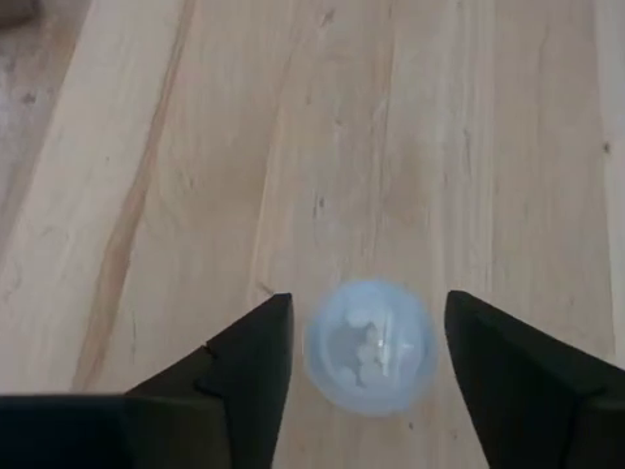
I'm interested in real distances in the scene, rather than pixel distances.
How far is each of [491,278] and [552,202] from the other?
42mm

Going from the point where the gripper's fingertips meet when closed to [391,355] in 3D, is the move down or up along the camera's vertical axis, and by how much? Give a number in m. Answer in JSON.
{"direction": "down", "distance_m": 0.019}

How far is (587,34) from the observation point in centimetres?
18.9

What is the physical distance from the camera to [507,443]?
75 millimetres

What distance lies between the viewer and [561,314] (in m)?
0.154

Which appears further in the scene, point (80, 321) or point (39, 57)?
point (39, 57)

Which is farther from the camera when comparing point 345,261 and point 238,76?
point 238,76

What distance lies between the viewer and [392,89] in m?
0.183

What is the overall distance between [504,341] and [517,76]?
0.152 m

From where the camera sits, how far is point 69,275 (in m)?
0.162

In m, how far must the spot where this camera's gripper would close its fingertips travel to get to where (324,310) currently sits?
0.048

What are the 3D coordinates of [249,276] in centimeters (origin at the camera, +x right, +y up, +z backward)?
(-2.4, -1.6, -16.1)

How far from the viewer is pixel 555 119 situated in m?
0.177

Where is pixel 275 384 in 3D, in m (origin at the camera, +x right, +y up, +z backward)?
(-0.007, -0.030, -0.085)

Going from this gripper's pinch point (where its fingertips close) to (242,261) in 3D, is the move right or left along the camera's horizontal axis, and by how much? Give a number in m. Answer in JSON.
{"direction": "left", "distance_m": 0.041}

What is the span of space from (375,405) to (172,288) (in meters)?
0.086

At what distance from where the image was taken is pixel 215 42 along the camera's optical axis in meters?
0.191

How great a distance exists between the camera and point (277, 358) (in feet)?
0.278

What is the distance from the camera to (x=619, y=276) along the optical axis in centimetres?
15.8

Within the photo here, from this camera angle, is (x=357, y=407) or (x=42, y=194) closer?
(x=357, y=407)

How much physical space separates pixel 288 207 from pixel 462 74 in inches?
3.87

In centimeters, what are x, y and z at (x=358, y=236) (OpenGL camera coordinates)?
(1.8, -0.1, -16.4)

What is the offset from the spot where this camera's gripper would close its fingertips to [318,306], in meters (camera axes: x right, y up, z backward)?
(-0.012, -0.008, -0.048)

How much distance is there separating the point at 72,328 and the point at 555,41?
237 mm

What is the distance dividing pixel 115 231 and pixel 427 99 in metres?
0.140
